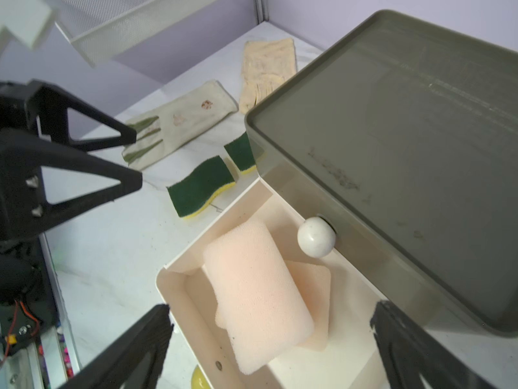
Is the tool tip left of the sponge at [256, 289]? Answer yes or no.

no

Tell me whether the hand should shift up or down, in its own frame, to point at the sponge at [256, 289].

down

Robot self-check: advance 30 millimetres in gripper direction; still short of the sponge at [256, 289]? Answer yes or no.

yes

